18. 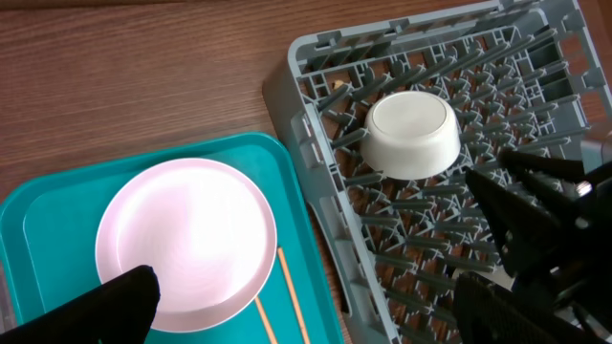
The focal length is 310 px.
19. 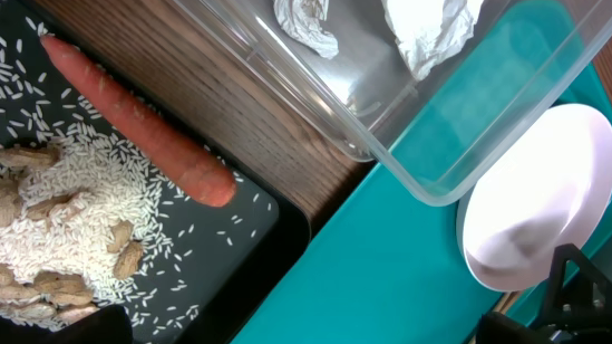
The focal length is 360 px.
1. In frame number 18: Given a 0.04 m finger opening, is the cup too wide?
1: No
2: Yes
2
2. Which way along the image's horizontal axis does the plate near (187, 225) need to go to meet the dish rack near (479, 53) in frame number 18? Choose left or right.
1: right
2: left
1
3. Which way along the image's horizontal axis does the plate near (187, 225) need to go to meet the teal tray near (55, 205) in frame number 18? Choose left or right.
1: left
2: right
1
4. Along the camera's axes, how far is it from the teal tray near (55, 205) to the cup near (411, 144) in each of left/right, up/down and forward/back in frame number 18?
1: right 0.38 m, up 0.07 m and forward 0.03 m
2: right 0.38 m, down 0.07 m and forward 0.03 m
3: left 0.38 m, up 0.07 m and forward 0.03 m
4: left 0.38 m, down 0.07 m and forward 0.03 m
1
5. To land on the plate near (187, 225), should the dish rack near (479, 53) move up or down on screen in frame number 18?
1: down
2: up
1
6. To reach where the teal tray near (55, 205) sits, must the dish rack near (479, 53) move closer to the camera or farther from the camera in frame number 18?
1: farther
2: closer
2
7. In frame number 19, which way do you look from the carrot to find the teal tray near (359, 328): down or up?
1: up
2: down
2
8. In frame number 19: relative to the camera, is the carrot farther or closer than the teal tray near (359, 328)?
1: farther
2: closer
2
